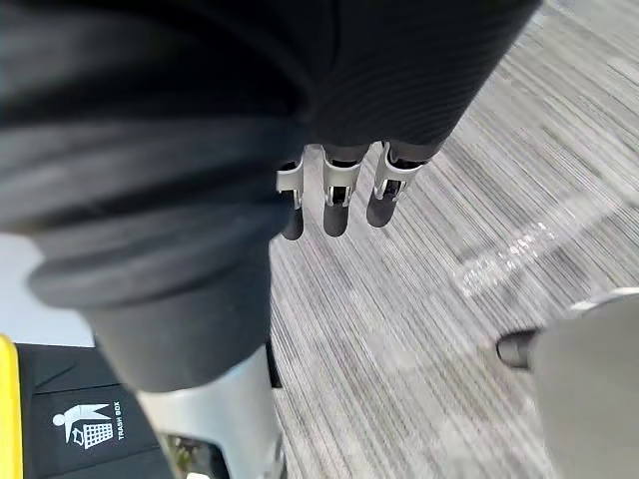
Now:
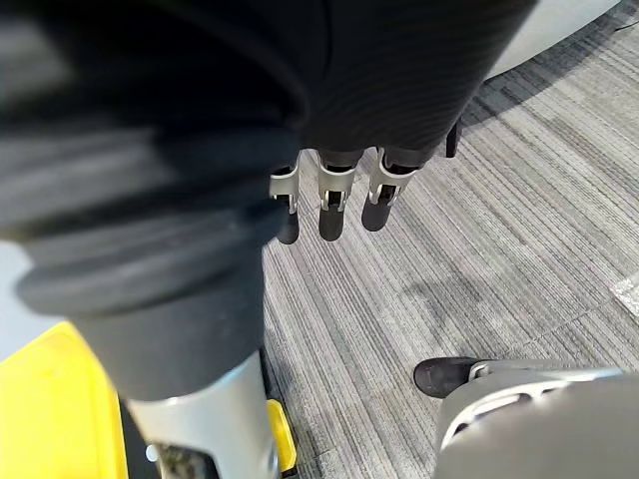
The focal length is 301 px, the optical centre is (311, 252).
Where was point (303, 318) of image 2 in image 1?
hidden
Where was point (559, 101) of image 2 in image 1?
hidden
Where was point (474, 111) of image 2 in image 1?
hidden
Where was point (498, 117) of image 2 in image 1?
hidden
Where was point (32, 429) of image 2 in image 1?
out of view
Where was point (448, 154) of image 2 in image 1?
hidden
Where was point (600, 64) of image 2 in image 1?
hidden
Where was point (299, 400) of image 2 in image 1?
hidden
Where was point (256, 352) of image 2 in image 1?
on the gripper
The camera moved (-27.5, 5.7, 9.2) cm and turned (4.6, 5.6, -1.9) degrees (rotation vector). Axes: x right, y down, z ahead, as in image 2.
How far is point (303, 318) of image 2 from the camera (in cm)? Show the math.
Same point in image 1: hidden, so can't triangulate
Depth ≈ 62.9 cm
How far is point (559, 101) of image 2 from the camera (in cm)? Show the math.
Same point in image 1: hidden, so can't triangulate
Depth ≈ 57.7 cm
